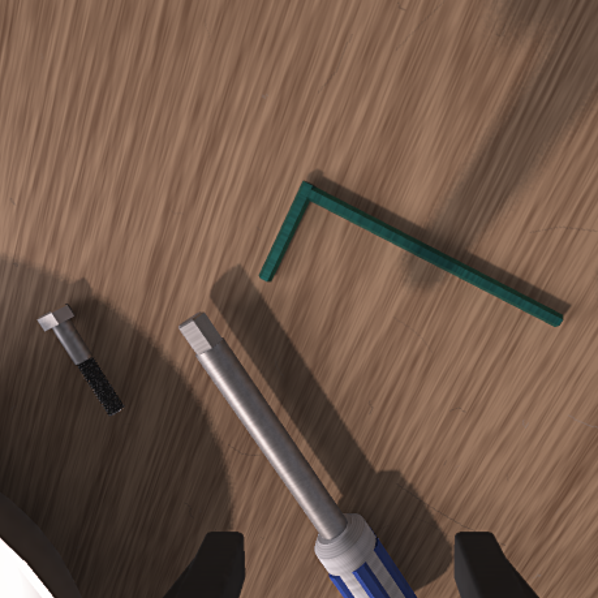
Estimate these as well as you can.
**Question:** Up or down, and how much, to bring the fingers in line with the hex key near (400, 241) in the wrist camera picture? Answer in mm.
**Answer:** 71 up

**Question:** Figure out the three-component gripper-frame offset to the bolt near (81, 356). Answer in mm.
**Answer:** 83 to the left, 36 up, 47 forward

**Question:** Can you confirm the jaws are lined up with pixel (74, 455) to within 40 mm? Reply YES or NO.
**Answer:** NO.

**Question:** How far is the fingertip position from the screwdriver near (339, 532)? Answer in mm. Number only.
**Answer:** 50

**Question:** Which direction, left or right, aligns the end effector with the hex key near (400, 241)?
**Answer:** right

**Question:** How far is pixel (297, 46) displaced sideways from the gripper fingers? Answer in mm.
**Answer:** 14 to the left

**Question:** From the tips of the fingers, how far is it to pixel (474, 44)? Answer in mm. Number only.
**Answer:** 129

